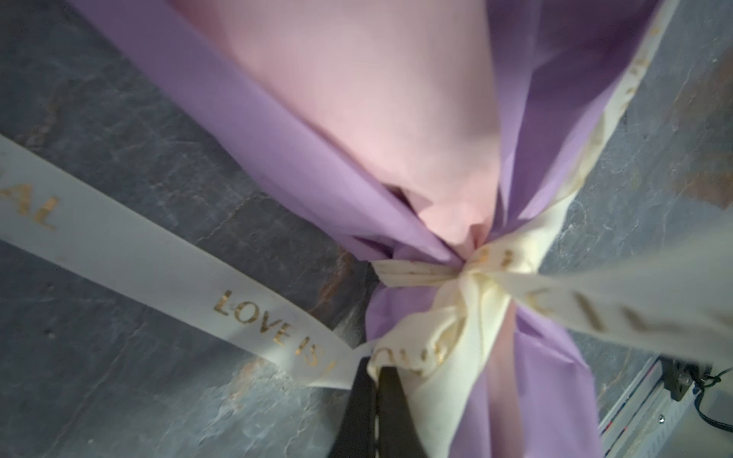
Tell me the distance from the viewpoint to the cream ribbon @ <159, 273>. -> 96 mm
For the spot at pixel <659, 412> and the spot at pixel <184, 293>, whose distance to the camera is larger? -> The spot at pixel <659, 412>
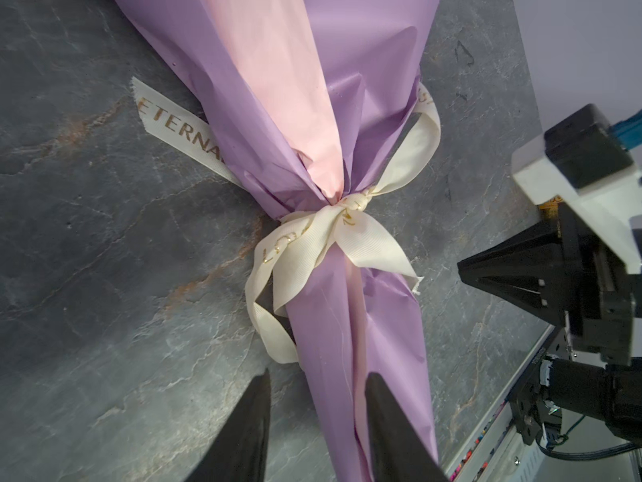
Tell me the distance from the viewpoint to the cream printed ribbon @ <338, 225>. -> 156 mm
For the spot at pixel <196, 447> and the spot at pixel <59, 442>, whose distance to the camera is larger? -> The spot at pixel <196, 447>
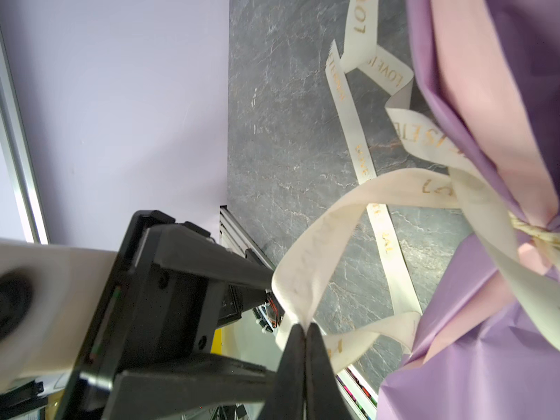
Tell me the distance from the viewpoint to the spot at pixel <465, 97>. -> 108 mm
For the spot at pixel <238, 135> and the spot at pixel <552, 47>, whose distance to the camera is larger? -> The spot at pixel <238, 135>
